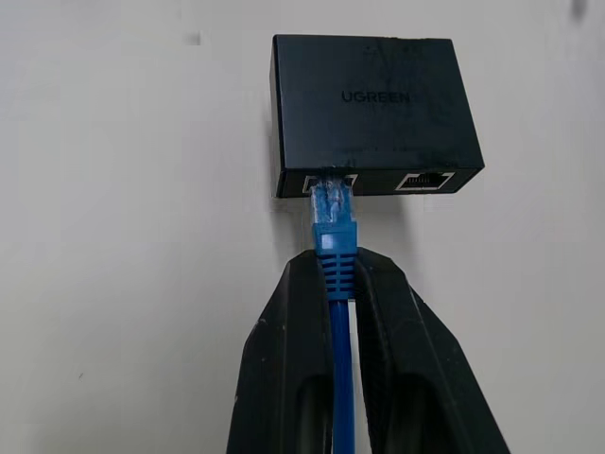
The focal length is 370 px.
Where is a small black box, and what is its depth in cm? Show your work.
Position in the image: (372, 111)
Edges: (273, 116), (470, 111)
Size in the image = √((470 - 273)² + (116 - 111)²) = 197 px
True size ≈ 5.8 cm
Depth = focal length · true size / size in the image = 370 · 5.8 / 197 = 10.9 cm
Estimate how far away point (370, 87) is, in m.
0.106
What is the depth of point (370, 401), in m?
0.071
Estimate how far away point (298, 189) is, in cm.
10.6
